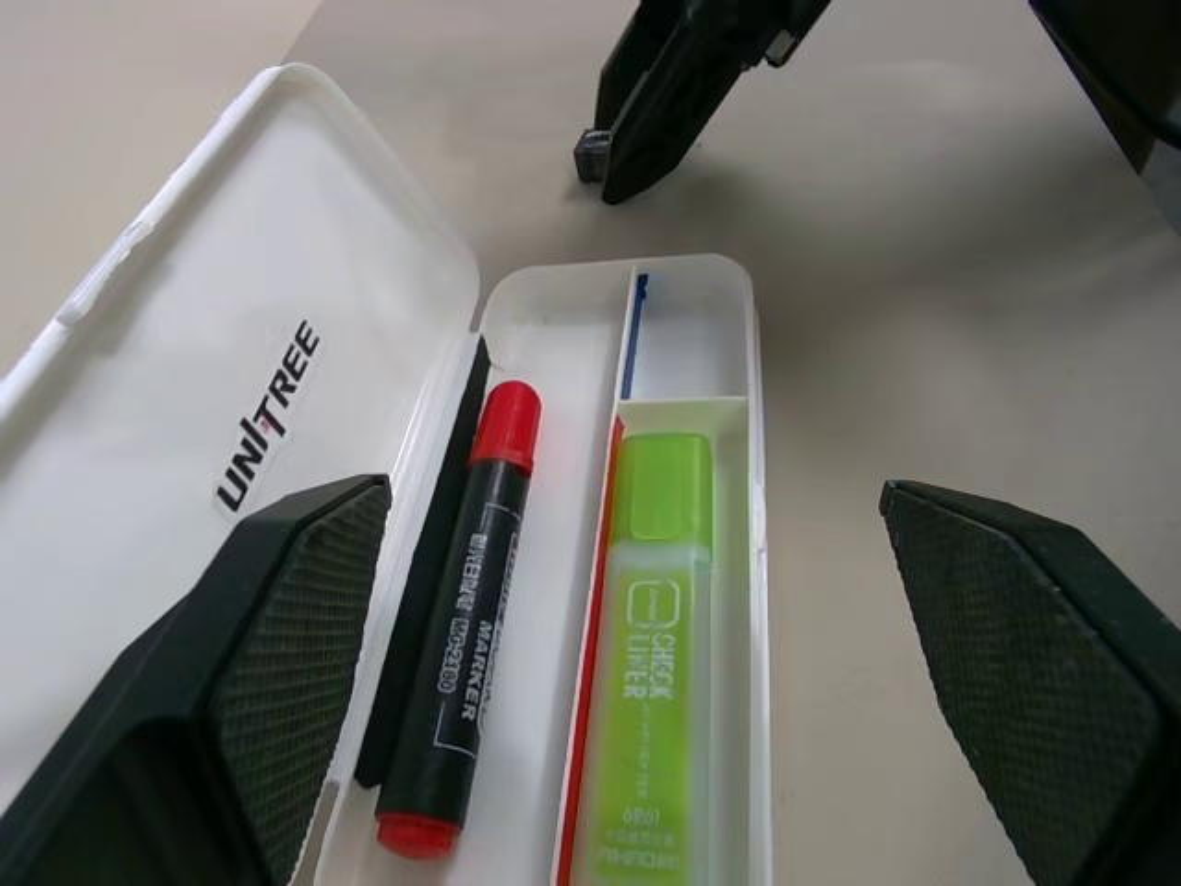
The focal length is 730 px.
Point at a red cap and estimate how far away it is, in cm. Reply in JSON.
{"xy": [510, 419], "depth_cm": 18.3}
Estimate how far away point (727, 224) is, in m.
0.247
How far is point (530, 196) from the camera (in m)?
0.275
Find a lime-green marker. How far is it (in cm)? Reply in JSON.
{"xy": [646, 802], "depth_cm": 14.2}
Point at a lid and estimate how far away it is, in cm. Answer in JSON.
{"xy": [661, 506], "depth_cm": 18.0}
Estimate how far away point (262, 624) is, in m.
0.062
